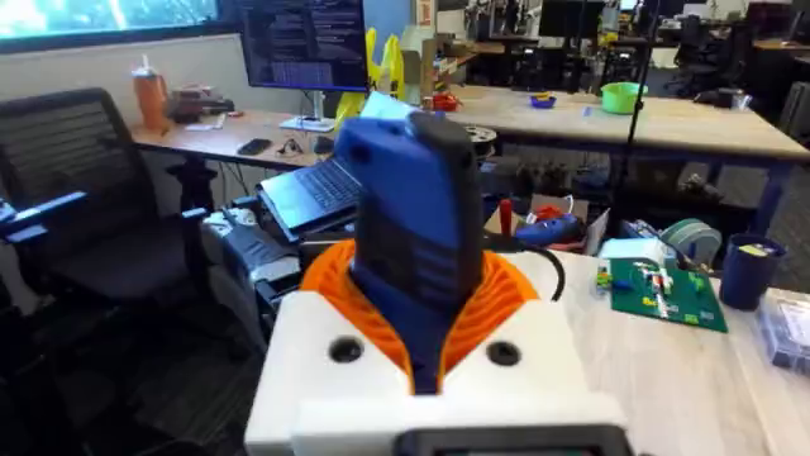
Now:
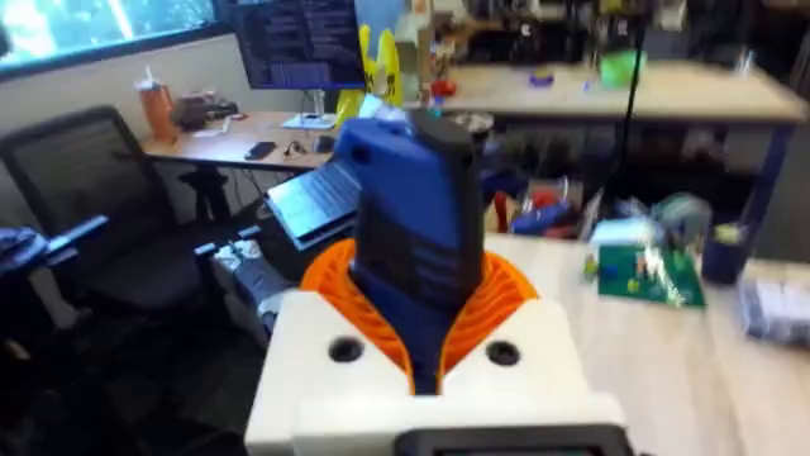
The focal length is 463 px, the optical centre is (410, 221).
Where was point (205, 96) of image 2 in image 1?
[201, 91]
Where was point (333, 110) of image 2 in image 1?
[332, 115]
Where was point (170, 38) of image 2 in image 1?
[169, 32]
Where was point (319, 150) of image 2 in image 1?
[317, 150]
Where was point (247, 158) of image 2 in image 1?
[240, 153]
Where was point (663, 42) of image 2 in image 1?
[657, 80]
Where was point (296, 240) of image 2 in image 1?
[288, 231]
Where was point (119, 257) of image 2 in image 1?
[94, 246]
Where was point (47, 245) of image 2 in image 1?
[15, 214]
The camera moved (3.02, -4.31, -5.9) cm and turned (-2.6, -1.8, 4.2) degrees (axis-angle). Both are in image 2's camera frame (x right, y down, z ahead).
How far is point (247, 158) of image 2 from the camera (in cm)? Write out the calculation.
In image 1: (240, 153)
Lens distortion: small
Corrected for the turn = (240, 153) rotated by (2.6, 1.8, -4.2) degrees = (250, 144)
Parallax in y = 144 - 158 = -14 px
Pixels from centre = 144 - 221 = -77 px
Depth = (focal length × move down - pixels from centre × move ahead) / parallax = (463 × (-4.31) - (-77) × (-5.9)) / (-14) = (-1995.53 - 454.3) / (-14) = -2449.83 / (-14) = 175.0 cm
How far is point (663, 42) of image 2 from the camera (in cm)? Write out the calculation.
In image 1: (657, 80)
Lens distortion: small
Corrected for the turn = (657, 80) rotated by (2.6, 1.8, -4.2) degrees = (668, 35)
Parallax in y = 35 - 42 = -7 px, too small to triangulate
Depth ≈ 587.1 cm
